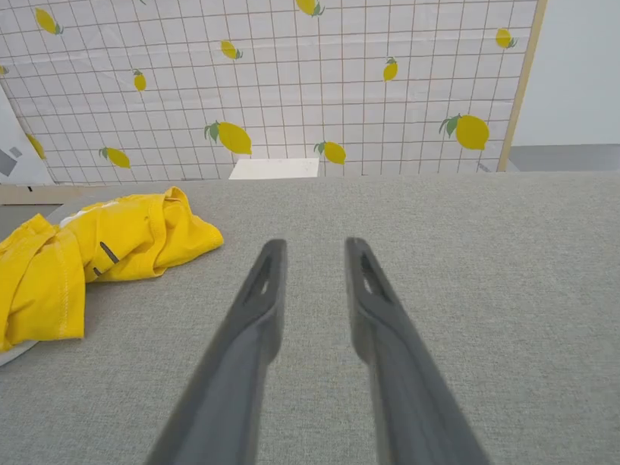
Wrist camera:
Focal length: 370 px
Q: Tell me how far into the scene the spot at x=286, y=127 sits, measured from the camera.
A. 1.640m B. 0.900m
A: B
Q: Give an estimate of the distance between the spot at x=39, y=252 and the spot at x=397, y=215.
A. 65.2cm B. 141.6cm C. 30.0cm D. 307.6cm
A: C
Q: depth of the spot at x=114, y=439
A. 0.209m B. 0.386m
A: A
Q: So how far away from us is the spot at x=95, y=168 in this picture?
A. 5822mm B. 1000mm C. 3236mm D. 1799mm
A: B
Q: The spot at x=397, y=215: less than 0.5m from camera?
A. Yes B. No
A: A
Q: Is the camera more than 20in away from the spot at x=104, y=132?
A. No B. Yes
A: B
